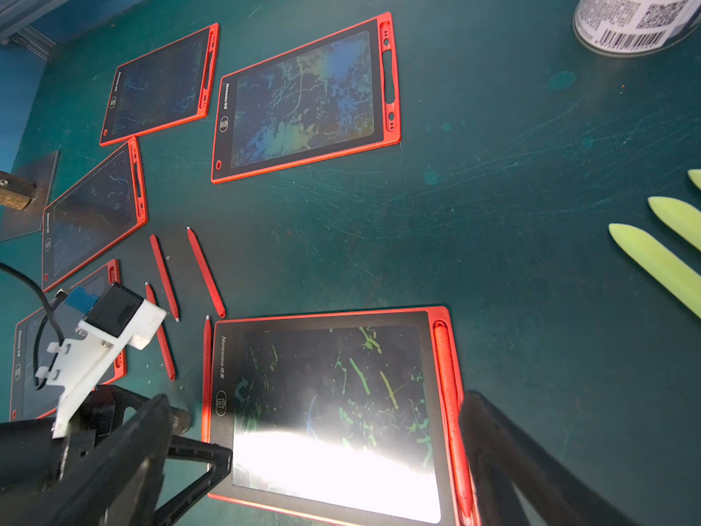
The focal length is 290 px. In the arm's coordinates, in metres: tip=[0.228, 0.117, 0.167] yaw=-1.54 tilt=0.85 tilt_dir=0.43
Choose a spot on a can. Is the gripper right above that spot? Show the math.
Can: pixel (635, 23)
Going straight down, the gripper lands at: (391, 374)
Gap right in the image: about 0.184 m
Gap up in the image: about 0.216 m
Image right, in the arm's axes = (cos(yaw), sin(yaw)) = (cos(-1.54), sin(-1.54)) = (0.031, -1.000)
Image up, in the arm's axes = (-sin(yaw), cos(yaw)) = (1.000, 0.031)
Move = gap right * image right + gap up * image up = 0.184 * (0.031, -1.000) + 0.216 * (1.000, 0.031) = (0.222, -0.177) m
Goal = tip + move = (0.228, 0.117) + (0.222, -0.177) = (0.450, -0.060) m
Distance to move = sqrt(0.222^2 + (-0.177)^2) = 0.284 m
Lined up (within 0.02 m)? 0.284 >= 0.02, so no
